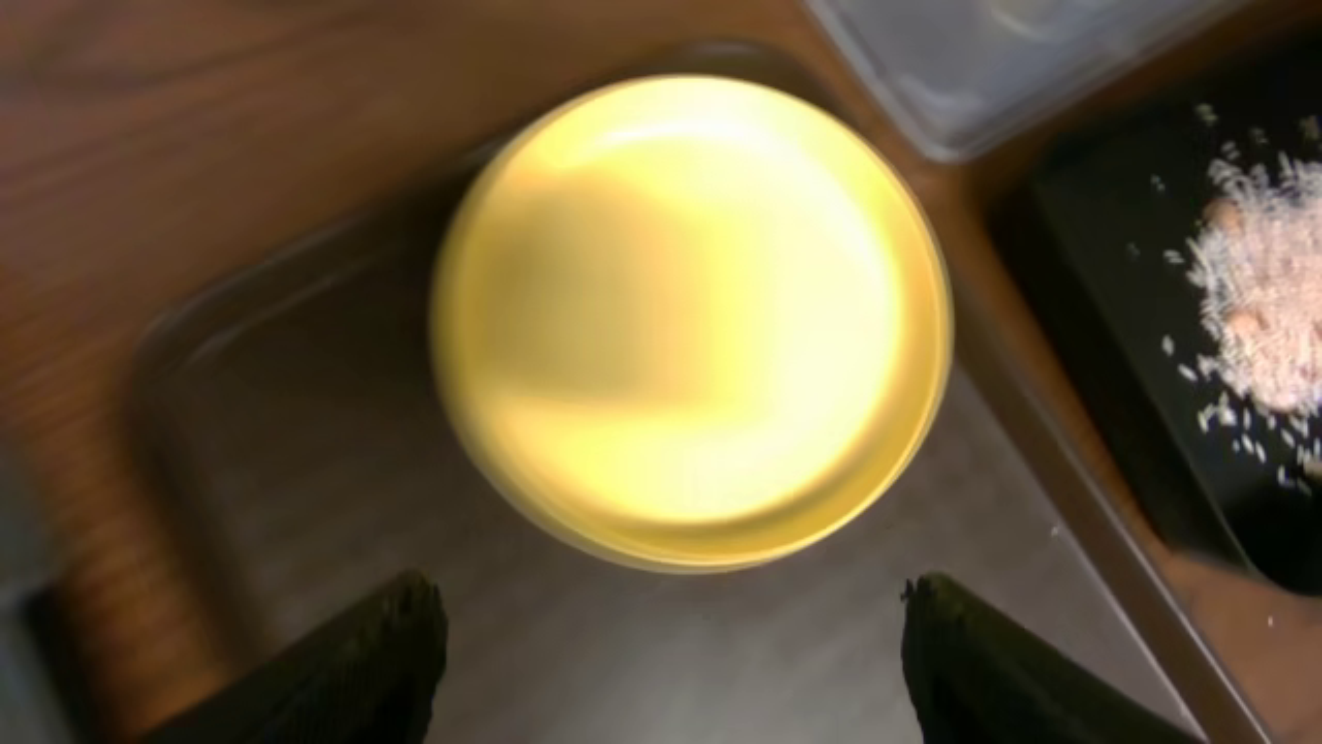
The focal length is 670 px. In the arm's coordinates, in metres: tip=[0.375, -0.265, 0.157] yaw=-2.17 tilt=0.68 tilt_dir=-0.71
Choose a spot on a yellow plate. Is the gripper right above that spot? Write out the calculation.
Yellow plate: at (690, 292)
Spot straight below the gripper: (627, 559)
Offset right in the picture ≈ 0.022 m
Offset up in the picture ≈ 0.100 m
Picture right, in the arm's axes = (cos(yaw), sin(yaw)) = (cos(-2.17), sin(-2.17)) = (-0.564, -0.826)
Picture up, in the arm's axes = (-sin(yaw), cos(yaw)) = (0.826, -0.564)
Move = offset right × picture right + offset up × picture up = 0.022 × (-0.564, -0.826) + 0.100 × (0.826, -0.564) = (0.070, -0.075) m
New position = tip + move = (0.375, -0.265) + (0.070, -0.075) = (0.445, -0.340) m
Distance to move = √(0.070² + (-0.075)²) = 0.103 m
Lined up (within 0.02 m)? 0.103 ≥ 0.02, so no
